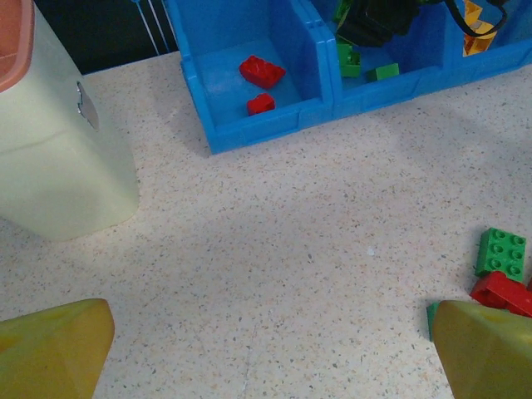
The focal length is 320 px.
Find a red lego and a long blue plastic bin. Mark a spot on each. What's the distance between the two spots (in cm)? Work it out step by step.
Red lego: at (258, 71), depth ≈ 45.9 cm
Long blue plastic bin: at (287, 32), depth ≈ 42.6 cm
Offset in the image plane ≈ 5.5 cm
Depth offset = 45.9 - 42.6 = 3.3 cm
Distance = √(offset in the image plane² + depth offset²) = √(5.5² + 3.3²) = 6.4 cm
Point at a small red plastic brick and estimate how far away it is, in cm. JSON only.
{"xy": [495, 291], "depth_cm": 27.9}
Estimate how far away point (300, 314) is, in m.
0.314
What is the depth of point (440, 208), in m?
0.356
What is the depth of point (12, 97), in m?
0.217
